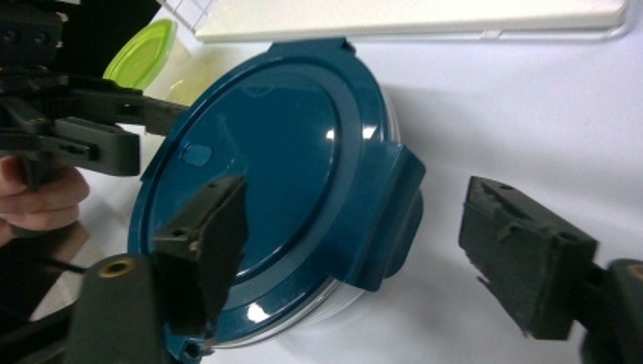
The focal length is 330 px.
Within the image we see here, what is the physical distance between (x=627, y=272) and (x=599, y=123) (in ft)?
0.383

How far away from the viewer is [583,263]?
2.57 inches

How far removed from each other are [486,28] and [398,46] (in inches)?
2.32

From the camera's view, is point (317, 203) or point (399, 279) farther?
point (399, 279)

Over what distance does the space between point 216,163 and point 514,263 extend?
0.134 m

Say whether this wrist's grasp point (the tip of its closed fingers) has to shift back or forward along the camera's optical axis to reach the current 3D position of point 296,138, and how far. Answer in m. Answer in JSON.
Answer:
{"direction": "forward", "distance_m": 0.028}

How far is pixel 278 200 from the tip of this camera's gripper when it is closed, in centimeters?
2.9

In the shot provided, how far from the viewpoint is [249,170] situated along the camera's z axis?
5.81 inches

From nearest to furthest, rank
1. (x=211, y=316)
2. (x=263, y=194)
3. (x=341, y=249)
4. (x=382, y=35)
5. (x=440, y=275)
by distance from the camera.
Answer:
(x=211, y=316) < (x=341, y=249) < (x=263, y=194) < (x=440, y=275) < (x=382, y=35)

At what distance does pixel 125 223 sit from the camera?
1.028 feet

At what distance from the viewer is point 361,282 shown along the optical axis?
0.107 metres

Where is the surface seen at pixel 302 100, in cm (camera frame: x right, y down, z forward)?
(-0.8, -3.6, 14.8)

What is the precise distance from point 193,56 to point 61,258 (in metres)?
1.294

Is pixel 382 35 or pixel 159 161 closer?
pixel 159 161

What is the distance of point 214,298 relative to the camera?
0.074m

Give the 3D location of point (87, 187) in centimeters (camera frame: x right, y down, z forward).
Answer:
(-17.2, 0.4, 24.1)

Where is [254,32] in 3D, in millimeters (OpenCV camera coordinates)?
(-65, -145, 321)

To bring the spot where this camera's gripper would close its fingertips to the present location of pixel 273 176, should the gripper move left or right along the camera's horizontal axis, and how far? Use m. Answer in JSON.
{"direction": "left", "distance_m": 0.028}

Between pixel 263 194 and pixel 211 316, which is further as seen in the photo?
pixel 263 194

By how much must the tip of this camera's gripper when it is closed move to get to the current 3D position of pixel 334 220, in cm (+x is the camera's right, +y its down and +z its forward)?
(-0.4, 0.7, 0.3)

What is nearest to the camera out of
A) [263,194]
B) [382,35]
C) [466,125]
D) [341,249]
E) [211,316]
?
[211,316]

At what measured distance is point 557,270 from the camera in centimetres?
6.6

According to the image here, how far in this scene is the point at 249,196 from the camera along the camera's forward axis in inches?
5.36

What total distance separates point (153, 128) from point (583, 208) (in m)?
0.250

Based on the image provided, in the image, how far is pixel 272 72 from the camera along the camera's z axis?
17.3cm

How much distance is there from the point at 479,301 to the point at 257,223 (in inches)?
3.93

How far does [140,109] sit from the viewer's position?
22.5 cm
